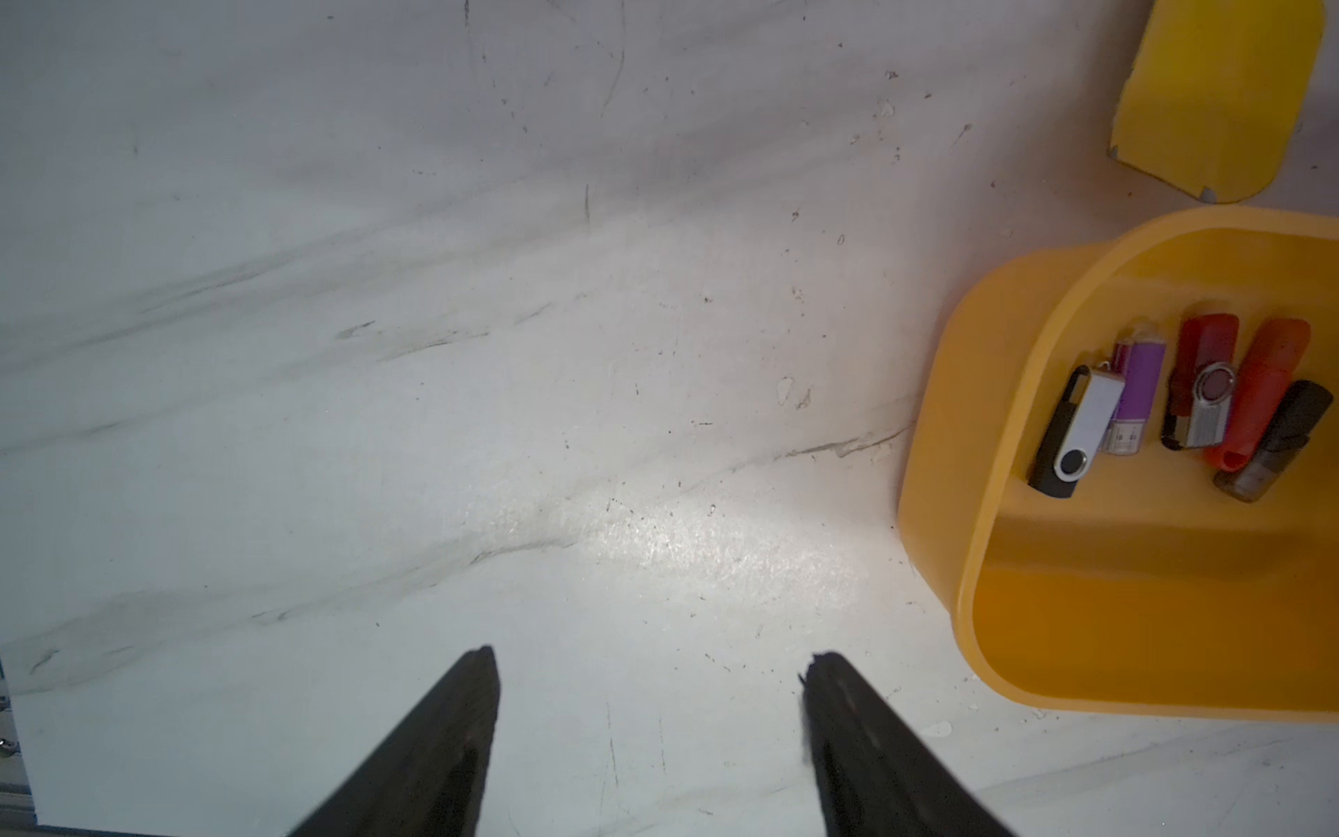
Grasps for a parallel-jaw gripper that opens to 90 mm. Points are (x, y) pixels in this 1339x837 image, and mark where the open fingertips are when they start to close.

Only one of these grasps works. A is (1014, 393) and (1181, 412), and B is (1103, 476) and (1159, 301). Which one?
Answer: B

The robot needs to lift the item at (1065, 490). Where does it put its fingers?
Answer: [[1022, 435], [1145, 440]]

